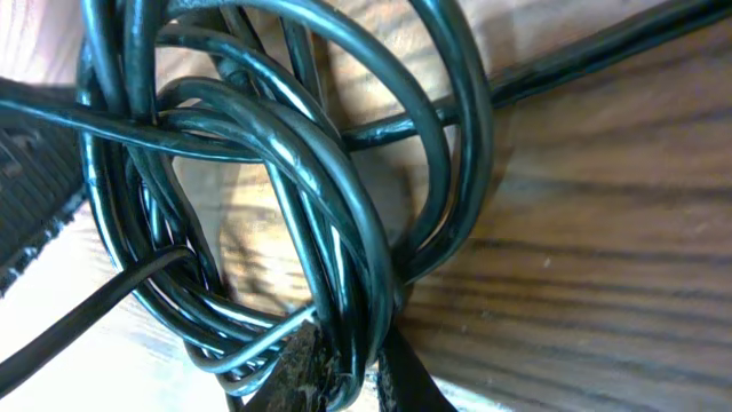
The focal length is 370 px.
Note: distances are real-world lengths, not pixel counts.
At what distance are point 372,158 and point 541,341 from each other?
0.169 ft

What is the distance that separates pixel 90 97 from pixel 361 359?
0.275 ft

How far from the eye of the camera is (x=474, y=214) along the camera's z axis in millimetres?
69

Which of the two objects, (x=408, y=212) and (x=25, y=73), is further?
(x=25, y=73)

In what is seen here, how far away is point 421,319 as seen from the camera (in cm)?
8.9

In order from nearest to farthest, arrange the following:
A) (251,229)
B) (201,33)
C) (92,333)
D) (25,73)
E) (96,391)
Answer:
(201,33), (251,229), (25,73), (92,333), (96,391)

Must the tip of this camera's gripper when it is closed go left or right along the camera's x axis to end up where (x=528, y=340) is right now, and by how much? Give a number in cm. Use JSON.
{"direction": "right", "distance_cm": 3.4}

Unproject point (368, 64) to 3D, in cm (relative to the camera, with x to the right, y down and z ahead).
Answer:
(0.1, -2.3, 6.1)

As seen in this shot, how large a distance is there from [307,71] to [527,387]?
0.08m

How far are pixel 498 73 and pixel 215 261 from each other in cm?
11.1

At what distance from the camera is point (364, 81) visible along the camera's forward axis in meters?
0.08

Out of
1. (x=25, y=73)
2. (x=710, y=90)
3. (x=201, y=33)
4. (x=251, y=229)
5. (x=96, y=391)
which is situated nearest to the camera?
(x=710, y=90)

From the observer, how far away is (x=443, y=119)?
2.73 inches

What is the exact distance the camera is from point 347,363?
0.09 meters

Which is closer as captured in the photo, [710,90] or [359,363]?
[710,90]

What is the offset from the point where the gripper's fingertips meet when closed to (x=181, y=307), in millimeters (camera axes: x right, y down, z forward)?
(-57, -2, 22)

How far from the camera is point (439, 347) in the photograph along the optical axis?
0.09 m

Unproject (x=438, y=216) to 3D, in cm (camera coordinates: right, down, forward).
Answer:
(1.5, 0.2, 7.3)

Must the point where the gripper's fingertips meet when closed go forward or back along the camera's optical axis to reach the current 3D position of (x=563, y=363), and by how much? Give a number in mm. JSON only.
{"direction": "back", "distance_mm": 22}

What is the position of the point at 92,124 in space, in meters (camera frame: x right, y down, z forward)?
(-0.057, -0.017, 0.078)

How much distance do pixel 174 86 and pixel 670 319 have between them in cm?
10.4

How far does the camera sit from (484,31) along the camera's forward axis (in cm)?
6.4

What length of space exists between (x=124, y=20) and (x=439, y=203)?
70 mm

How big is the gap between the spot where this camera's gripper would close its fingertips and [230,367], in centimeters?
4.6

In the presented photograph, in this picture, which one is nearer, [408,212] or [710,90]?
[710,90]

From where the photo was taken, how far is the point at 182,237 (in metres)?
0.11

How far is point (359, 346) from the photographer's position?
8.5cm
